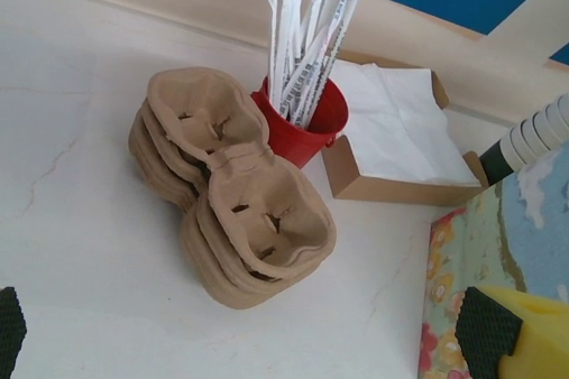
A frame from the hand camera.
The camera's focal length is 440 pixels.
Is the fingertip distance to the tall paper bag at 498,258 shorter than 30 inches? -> Yes.
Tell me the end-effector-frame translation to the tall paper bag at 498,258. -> Right by 10.1 inches, down by 8.2 inches, forward by 10.4 inches.
